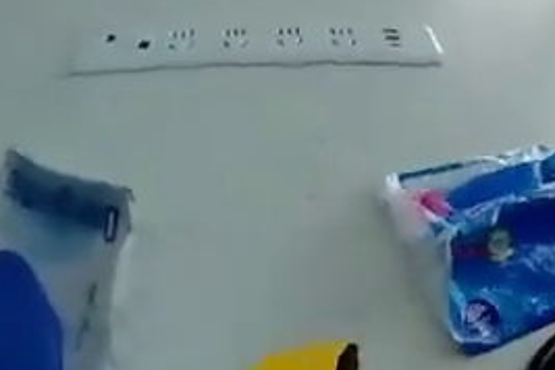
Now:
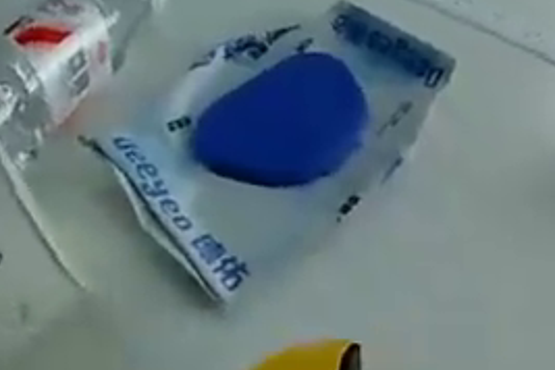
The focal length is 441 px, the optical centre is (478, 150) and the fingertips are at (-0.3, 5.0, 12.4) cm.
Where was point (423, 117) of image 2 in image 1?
[110, 302]
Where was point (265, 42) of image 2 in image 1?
out of view
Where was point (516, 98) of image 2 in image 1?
[270, 151]
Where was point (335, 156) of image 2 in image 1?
out of view
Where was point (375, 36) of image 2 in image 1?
[41, 194]
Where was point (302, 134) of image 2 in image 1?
out of view
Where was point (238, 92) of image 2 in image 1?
out of view
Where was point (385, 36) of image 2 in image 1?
[49, 190]
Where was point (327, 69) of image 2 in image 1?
[9, 273]
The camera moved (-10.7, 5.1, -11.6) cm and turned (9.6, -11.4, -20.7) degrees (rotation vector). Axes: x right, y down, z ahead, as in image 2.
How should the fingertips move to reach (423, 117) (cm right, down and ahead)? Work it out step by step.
Same point in image 1: (110, 302)
Lens distortion: too large to triangulate
Estimated depth ≈ 26.2 cm
Right of the camera = (x − centre x) × depth / focal length = (423 − 478) × 26.2 / 441 = -3.3 cm
Down from the camera = (y − centre y) × depth / focal length = (117 − 150) × 26.2 / 441 = -2.0 cm
Offset = (right, down, depth) − fingertips = (-3.3, -2.0, 26.2) − (-0.3, 5.0, 12.4) = (-3.0, -7.0, 13.8) cm
Would the fingertips close on that exact spot? no
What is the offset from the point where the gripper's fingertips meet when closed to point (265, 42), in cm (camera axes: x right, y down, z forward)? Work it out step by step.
Same point in image 1: out of view, so can't triangulate
Estimated depth ≈ 25.1 cm
Right of the camera ≈ -13.6 cm
Down from the camera ≈ -6.9 cm
Offset = (right, down, depth) − fingertips = (-13.6, -6.9, 25.1) − (-0.3, 5.0, 12.4) = (-13.3, -11.9, 12.7) cm
Would the fingertips close on that exact spot? no
